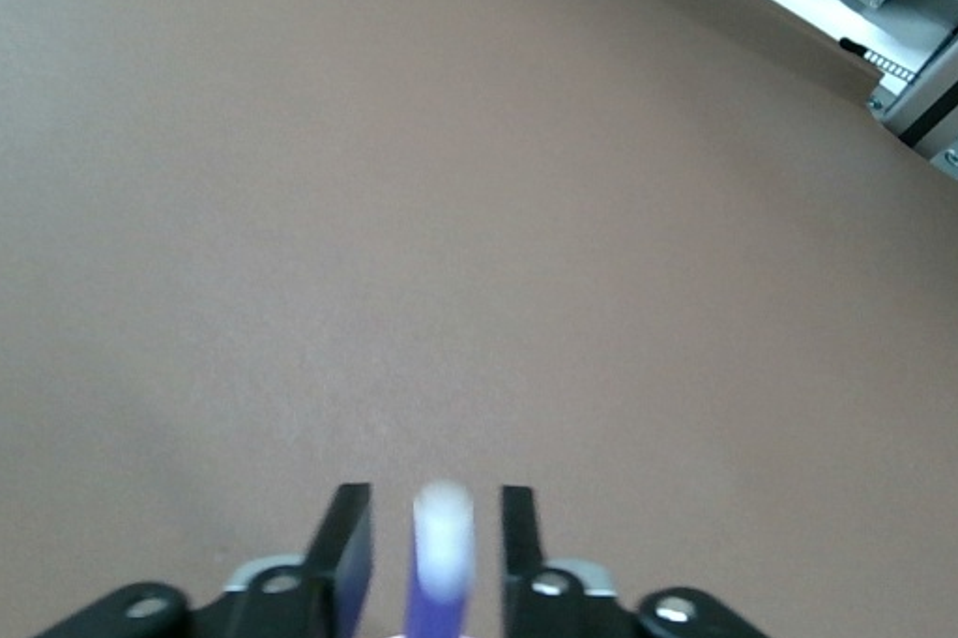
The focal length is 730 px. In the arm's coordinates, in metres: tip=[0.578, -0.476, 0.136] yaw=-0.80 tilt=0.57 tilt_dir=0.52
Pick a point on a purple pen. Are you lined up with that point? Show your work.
Purple pen: pixel (433, 612)
Where the gripper would land: (433, 529)
Offset right in the picture ~ -0.002 m
Offset up in the picture ~ -0.016 m
Picture right, in the arm's axes = (cos(yaw), sin(yaw)) = (cos(-0.80), sin(-0.80)) = (0.697, -0.717)
Picture up, in the arm's axes = (-sin(yaw), cos(yaw)) = (0.717, 0.697)
Move = offset right * picture right + offset up * picture up = -0.002 * (0.697, -0.717) + (-0.016) * (0.717, 0.697) = (-0.013, -0.010) m
Goal = tip + move = (0.578, -0.476) + (-0.013, -0.010) = (0.565, -0.486) m
Distance to move = sqrt((-0.013)**2 + (-0.010)**2) = 0.016 m
Lined up (within 0.02 m)? 0.016 < 0.02, so yes
